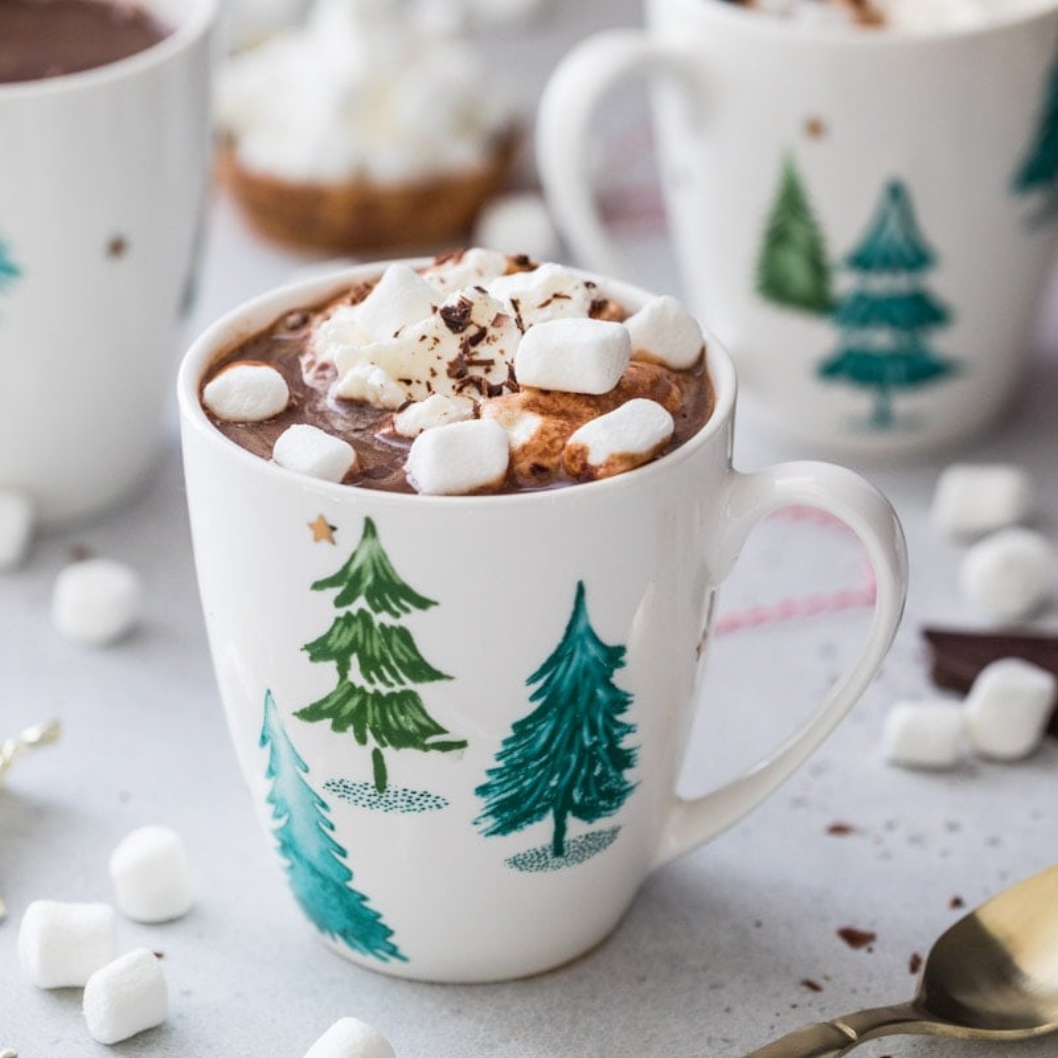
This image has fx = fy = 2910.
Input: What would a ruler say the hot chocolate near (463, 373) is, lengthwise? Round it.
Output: 3 in
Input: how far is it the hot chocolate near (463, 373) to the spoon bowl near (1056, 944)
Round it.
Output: 5 in
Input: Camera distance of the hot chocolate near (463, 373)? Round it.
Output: 17 in
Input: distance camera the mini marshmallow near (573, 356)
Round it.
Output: 17 in
